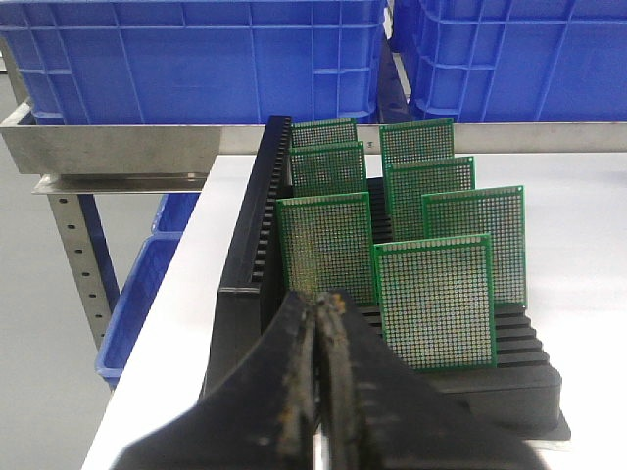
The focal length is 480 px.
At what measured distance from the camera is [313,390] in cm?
10.1

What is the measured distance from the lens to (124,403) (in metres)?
0.29

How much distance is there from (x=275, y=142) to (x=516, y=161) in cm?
32.4

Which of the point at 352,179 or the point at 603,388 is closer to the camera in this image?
the point at 603,388

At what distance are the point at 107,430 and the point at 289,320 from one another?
0.747 ft

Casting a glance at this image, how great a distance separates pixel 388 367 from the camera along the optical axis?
0.08m

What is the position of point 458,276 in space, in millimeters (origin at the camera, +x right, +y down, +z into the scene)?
(77, 34, 257)

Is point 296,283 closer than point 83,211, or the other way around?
point 296,283

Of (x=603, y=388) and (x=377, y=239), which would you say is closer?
(x=603, y=388)

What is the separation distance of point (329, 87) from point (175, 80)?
6.92 inches

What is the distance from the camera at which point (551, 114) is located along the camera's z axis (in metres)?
0.58

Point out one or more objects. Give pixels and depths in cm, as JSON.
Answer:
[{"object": "black slotted rack", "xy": [250, 236], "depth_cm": 26.7}]

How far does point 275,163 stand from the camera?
354mm

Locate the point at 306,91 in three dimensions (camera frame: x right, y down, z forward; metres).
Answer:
(-0.010, -0.141, 0.558)

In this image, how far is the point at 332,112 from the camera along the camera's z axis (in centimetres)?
57.5

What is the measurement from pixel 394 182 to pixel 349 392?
272 mm

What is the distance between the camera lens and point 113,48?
1.722ft

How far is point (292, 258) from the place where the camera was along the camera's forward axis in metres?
0.32
